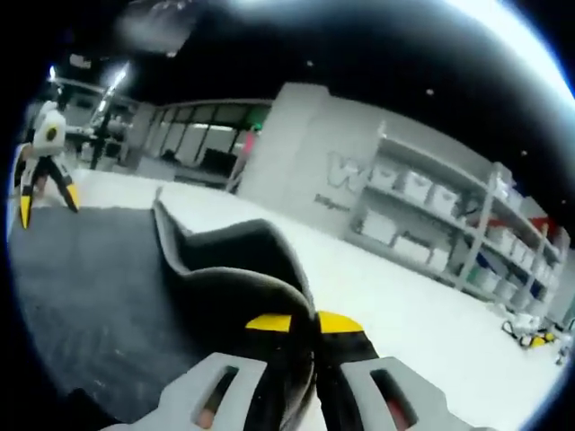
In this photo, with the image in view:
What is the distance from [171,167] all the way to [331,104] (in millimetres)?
2400

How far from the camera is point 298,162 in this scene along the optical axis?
8.743 ft

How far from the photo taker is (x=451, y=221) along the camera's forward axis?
1.54 metres

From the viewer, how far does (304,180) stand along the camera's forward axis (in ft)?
8.75

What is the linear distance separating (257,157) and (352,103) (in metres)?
1.68

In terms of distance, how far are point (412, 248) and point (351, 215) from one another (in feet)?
2.83

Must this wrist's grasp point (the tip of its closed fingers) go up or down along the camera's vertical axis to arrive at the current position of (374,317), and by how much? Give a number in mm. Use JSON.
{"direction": "down", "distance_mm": 88}

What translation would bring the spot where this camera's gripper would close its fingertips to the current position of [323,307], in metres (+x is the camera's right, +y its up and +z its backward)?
(0.021, -0.058, -0.112)

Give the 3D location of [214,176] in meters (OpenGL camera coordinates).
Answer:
(-1.183, 0.650, -2.393)

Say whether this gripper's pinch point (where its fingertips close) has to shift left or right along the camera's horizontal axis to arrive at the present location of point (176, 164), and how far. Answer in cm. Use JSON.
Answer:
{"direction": "left", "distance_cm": 151.3}

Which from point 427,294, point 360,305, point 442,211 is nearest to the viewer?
point 360,305

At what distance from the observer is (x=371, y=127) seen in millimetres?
2368

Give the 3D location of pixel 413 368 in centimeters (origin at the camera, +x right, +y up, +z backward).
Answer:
(13.1, -16.7, -14.1)

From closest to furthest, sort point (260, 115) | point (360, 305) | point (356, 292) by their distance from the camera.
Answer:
point (360, 305) → point (356, 292) → point (260, 115)

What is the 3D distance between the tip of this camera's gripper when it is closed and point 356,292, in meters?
0.23

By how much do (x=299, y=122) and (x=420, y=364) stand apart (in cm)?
283.8

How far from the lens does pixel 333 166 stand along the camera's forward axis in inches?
100.45

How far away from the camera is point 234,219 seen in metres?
0.53

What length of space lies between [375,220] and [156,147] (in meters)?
5.93

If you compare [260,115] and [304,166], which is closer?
[304,166]

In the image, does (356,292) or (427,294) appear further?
(427,294)

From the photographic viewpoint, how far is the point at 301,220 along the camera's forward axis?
2.71 metres

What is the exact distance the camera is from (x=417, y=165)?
2.01 meters

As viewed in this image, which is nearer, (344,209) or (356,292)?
(356,292)

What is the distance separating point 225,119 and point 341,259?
4.32 meters

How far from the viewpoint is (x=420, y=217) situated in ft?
7.21

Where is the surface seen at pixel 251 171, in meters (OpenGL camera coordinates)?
(-0.716, 0.769, -2.663)
